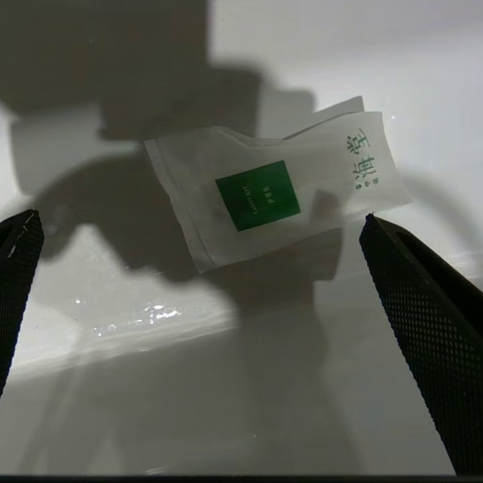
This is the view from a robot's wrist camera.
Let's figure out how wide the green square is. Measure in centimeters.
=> roughly 2.7 centimetres
